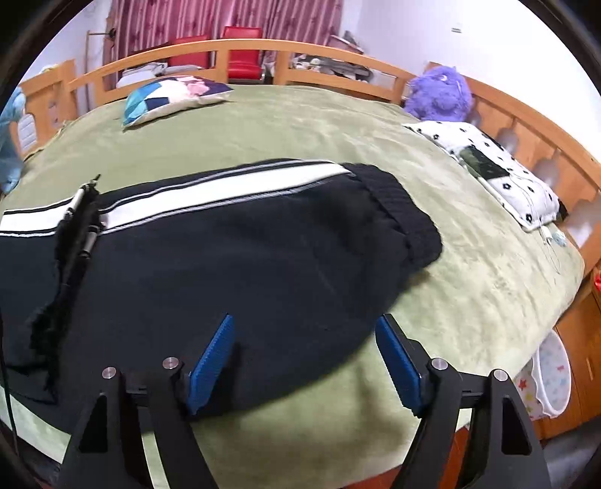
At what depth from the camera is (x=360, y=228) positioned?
0.19m

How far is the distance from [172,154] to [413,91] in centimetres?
121.4

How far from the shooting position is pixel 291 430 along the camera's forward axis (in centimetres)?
11.9

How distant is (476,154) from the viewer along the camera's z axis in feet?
1.84

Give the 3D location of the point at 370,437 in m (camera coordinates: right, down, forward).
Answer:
(0.045, 0.125, 0.120)

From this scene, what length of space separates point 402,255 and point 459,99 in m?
1.12

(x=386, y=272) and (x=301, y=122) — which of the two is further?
(x=301, y=122)

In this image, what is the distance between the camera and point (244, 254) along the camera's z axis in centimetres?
18.3

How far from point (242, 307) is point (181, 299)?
46mm

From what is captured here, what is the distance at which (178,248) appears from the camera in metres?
0.18

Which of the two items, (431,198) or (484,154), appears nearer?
(431,198)

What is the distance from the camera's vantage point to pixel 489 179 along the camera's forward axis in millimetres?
507

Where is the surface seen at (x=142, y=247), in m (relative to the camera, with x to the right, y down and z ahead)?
(-0.149, -0.008, 0.175)

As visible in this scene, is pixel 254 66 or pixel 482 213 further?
pixel 254 66

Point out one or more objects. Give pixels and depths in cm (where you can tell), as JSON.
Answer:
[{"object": "wooden rail", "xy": [264, 45]}, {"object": "pants", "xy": [225, 256], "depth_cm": 18.0}, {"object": "dotted white pillow", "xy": [514, 190]}, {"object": "purple plush toy", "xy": [440, 94], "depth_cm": 75.7}]

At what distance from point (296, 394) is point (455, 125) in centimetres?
109.8

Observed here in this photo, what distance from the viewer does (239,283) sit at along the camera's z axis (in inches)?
6.42

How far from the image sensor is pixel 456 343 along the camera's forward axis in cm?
17.8
